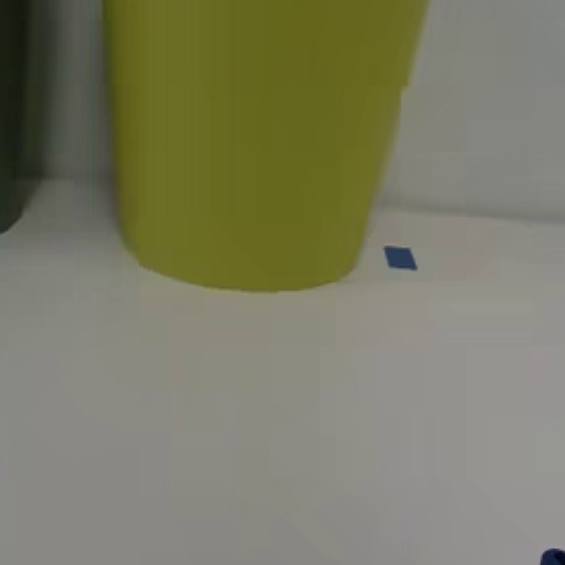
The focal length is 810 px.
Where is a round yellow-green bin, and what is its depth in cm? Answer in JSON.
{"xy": [263, 35], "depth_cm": 39.2}
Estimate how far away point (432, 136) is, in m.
0.61
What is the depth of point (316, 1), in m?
0.39
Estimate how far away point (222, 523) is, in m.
0.29
